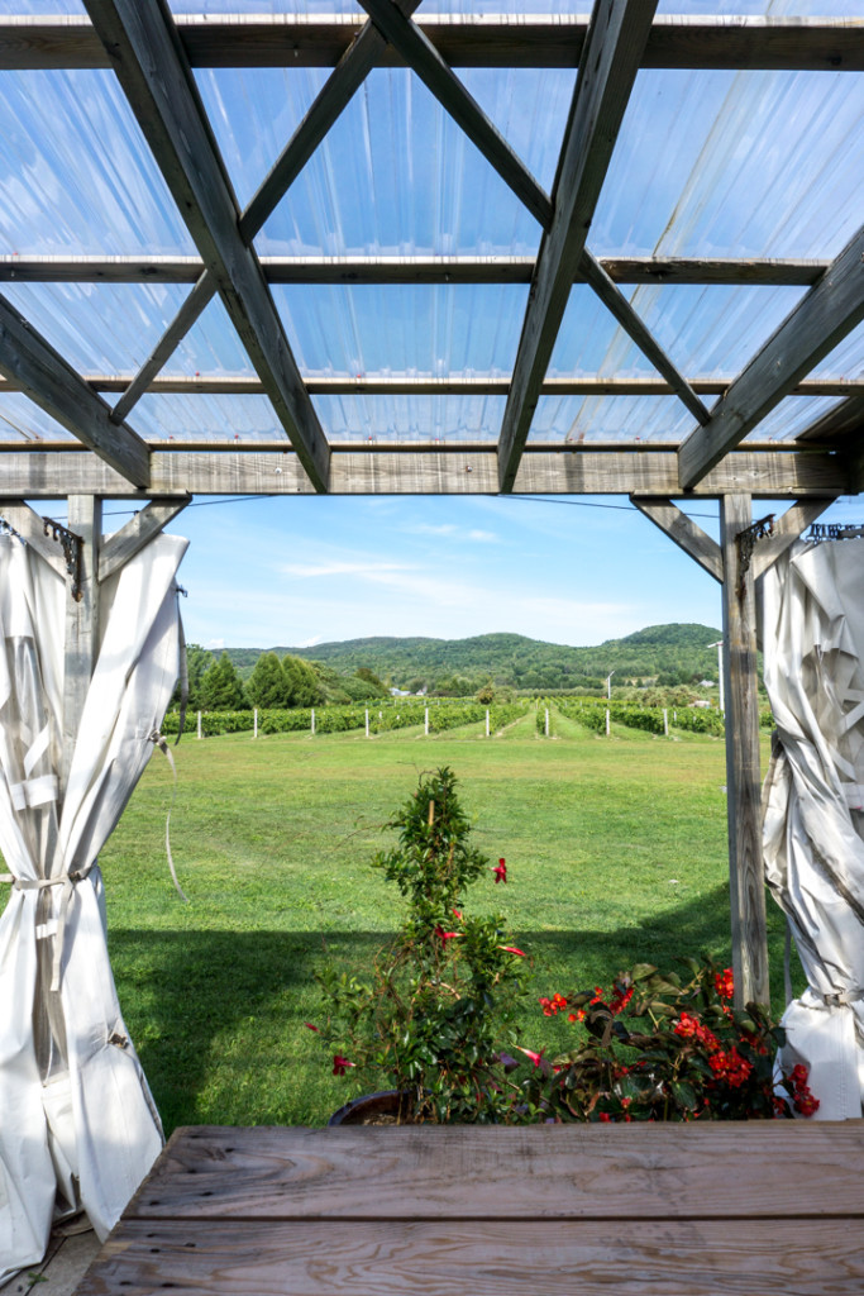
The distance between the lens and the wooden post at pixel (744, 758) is 3.663 meters.
